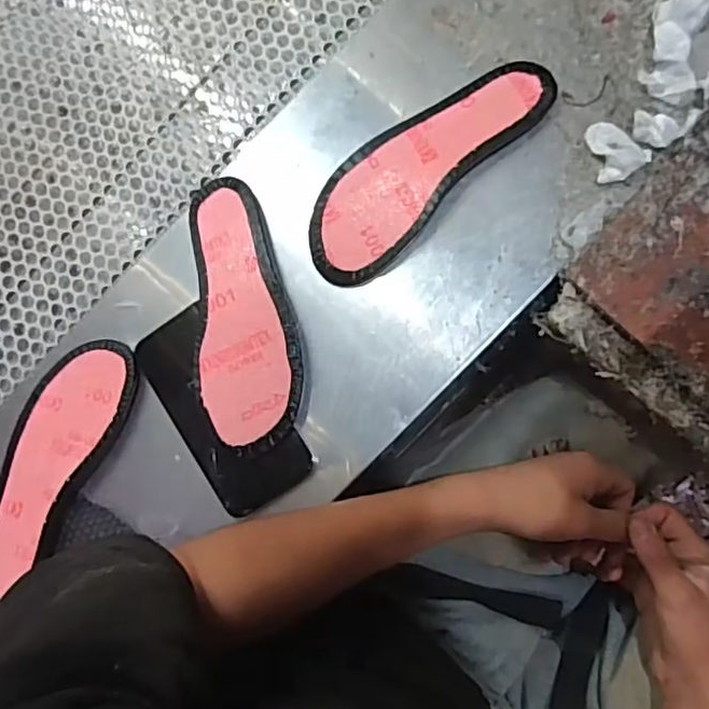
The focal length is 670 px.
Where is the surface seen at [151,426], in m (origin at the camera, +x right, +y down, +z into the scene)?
(-0.158, 0.056, 0.521)

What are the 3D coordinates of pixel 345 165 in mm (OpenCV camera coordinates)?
(-7, -145, 522)

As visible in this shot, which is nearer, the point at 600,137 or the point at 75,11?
the point at 600,137

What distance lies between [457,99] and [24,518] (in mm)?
461

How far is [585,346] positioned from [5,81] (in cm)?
57.3

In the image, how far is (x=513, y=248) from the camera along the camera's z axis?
50.0 cm

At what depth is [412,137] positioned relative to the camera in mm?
512

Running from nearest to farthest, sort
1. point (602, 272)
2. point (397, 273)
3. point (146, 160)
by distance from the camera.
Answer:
point (602, 272)
point (397, 273)
point (146, 160)

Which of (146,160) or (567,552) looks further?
(146,160)

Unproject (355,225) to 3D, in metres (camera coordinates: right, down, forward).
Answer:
(0.001, -0.097, 0.513)

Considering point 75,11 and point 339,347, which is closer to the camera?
point 339,347

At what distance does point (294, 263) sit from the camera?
523 mm

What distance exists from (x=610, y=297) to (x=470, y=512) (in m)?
0.17

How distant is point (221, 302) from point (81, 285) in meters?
0.17

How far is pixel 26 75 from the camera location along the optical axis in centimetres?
63.7

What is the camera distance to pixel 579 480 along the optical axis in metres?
0.48

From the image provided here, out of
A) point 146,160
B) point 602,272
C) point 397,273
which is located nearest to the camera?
point 602,272

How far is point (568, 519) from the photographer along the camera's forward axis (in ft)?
1.50

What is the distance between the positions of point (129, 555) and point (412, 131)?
0.36 m

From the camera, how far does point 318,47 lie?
590 mm

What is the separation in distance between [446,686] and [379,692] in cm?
6.3

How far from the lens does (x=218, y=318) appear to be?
1.659ft

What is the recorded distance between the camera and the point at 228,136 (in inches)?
23.52
